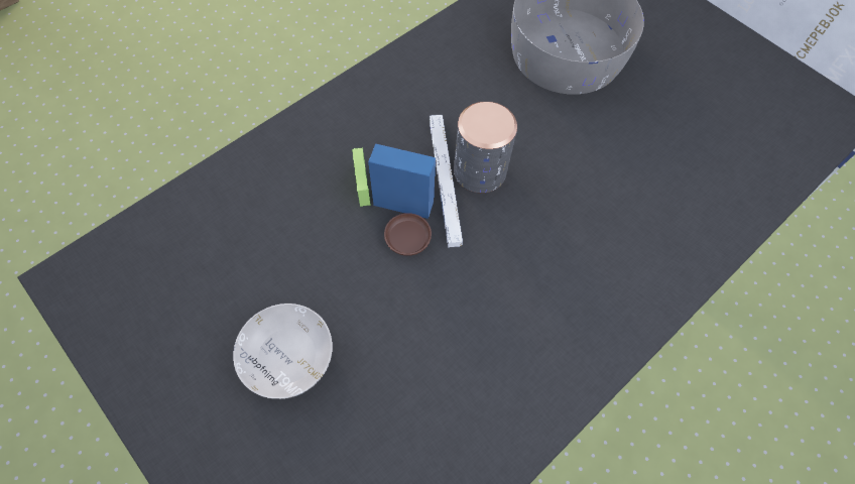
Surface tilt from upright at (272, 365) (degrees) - 90 degrees
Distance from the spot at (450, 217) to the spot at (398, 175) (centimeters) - 10.1 cm
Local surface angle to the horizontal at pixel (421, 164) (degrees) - 0 degrees
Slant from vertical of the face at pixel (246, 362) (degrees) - 49 degrees
